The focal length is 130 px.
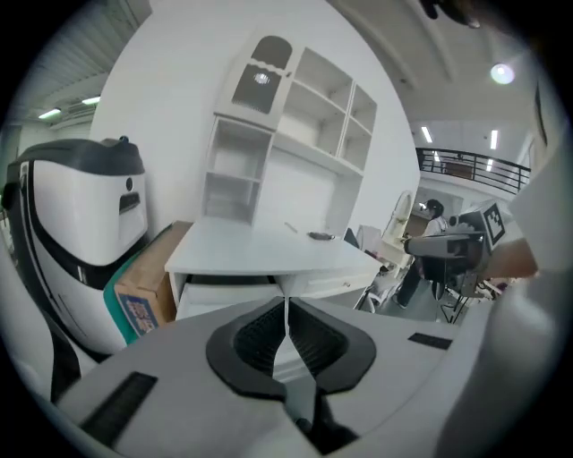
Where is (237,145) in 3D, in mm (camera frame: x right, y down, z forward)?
(-306, -521, 729)

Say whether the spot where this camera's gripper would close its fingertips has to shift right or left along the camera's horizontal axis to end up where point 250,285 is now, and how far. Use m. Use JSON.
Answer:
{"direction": "left", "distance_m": 0.139}

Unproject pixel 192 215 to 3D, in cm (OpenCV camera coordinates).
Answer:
(-60.6, -9.2, 76.4)

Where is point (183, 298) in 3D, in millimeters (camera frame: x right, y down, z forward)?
(-317, 211, 325)

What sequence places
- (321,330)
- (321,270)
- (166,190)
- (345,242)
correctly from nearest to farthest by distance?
(321,330) < (321,270) < (166,190) < (345,242)

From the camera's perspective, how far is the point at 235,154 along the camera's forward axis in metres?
0.75

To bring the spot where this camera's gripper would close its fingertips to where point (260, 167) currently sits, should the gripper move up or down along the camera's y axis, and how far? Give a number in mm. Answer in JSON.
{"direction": "up", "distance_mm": 379}

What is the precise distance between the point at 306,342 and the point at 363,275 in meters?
0.74

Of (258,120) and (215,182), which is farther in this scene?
(215,182)

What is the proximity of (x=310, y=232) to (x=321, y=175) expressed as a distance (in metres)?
0.47

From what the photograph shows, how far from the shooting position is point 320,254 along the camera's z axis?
2.013 ft

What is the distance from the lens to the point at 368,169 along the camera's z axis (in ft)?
3.87

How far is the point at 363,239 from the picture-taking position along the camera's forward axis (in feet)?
4.65

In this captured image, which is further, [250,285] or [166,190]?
[166,190]

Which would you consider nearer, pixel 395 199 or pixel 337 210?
pixel 337 210

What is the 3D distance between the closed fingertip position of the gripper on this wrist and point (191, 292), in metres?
0.46

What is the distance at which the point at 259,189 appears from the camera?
0.65 meters

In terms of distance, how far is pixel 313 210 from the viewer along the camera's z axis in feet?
3.65

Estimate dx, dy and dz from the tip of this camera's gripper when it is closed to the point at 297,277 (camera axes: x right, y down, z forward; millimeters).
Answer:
(29, 118, 351)

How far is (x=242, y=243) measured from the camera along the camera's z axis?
0.51 metres

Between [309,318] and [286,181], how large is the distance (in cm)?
95.0

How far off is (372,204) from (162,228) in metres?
1.93

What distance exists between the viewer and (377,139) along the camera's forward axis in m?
1.09

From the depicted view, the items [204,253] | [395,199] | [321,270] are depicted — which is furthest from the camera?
[395,199]

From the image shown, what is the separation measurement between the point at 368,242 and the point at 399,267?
21.88 inches

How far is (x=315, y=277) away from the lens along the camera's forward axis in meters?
0.51

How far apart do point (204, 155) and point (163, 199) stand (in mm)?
381
